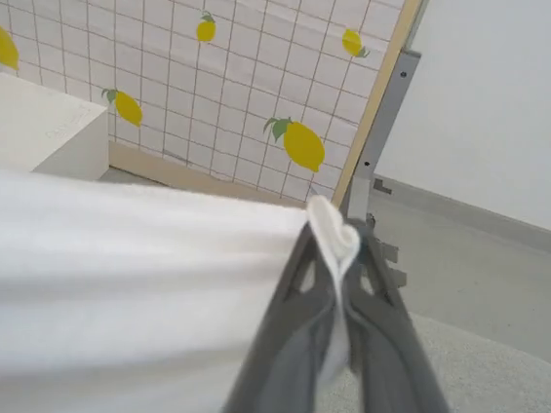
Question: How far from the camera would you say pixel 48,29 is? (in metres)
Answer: 0.853 metres

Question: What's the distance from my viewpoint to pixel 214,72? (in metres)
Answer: 0.822 metres

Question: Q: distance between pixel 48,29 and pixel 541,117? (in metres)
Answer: 0.931 metres

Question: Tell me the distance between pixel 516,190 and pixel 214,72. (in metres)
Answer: 0.689 metres

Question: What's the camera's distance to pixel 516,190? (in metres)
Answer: 1.015 metres

